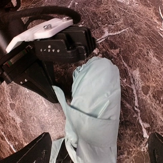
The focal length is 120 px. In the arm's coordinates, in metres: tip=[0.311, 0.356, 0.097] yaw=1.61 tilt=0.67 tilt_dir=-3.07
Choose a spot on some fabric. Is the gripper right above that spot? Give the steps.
Fabric: at (96, 98)
Going straight down, the gripper lands at: (100, 134)
Offset right in the image ≈ -0.004 m
Offset up in the image ≈ 0.039 m
Image right, in the arm's axes = (cos(yaw), sin(yaw)) = (cos(1.61), sin(1.61)) = (-0.039, 0.999)
Image up, in the arm's axes = (-sin(yaw), cos(yaw)) = (-0.999, -0.039)
Move = offset right * image right + offset up * image up = -0.004 * (-0.039, 0.999) + 0.039 * (-0.999, -0.039) = (-0.039, -0.006) m
Target = tip + move = (0.311, 0.356) + (-0.039, -0.006) = (0.272, 0.350) m
Distance to move = sqrt((-0.039)^2 + (-0.006)^2) = 0.039 m
Lined up (within 0.02 m)? 0.039 >= 0.02, so no
